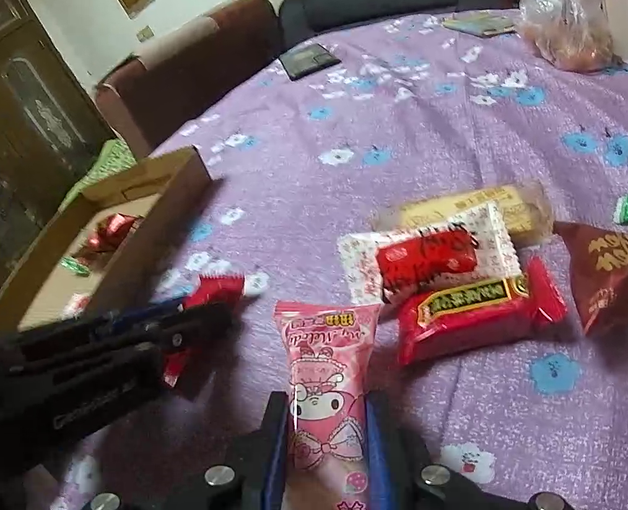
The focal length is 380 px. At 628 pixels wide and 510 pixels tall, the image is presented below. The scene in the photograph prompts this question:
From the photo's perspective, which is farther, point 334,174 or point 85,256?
point 85,256

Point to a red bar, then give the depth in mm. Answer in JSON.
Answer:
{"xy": [479, 311], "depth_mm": 127}

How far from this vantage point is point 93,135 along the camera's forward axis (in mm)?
2898

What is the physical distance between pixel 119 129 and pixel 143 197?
1175 millimetres

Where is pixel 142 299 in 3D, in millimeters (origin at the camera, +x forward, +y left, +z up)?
(252, 123, -29)

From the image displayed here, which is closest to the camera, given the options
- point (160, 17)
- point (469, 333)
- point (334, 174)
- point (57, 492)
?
point (469, 333)

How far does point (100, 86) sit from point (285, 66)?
99.2 cm

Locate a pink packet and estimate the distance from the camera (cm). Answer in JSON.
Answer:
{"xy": [327, 405], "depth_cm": 10.8}

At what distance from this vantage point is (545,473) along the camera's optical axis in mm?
90

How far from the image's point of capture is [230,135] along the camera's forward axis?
42.0 centimetres

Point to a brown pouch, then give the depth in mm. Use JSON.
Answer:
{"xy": [619, 281], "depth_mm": 94}

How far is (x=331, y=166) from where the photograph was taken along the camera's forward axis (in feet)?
0.899

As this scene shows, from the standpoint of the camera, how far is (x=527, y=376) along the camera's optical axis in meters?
0.117

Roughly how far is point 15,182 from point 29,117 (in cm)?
55.4

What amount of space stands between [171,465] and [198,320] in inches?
2.76

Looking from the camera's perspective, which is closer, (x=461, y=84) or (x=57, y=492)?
(x=57, y=492)

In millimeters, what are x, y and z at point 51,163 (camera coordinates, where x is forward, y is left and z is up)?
(2604, 2199, 847)

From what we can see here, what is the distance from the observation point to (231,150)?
1.263ft

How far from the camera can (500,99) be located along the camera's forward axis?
0.255 meters

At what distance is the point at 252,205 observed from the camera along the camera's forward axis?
28.0 centimetres
